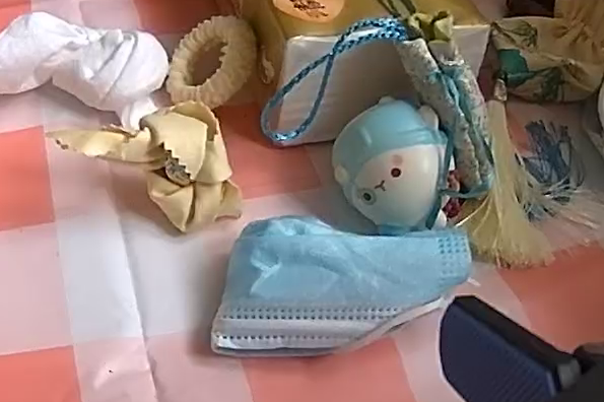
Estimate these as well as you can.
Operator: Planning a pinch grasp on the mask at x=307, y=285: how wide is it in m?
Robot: 0.040 m
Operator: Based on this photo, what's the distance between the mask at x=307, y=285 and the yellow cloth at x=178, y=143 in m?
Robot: 0.070 m
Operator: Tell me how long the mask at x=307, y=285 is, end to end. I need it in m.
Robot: 0.079 m
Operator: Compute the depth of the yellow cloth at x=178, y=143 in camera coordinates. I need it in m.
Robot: 0.274 m
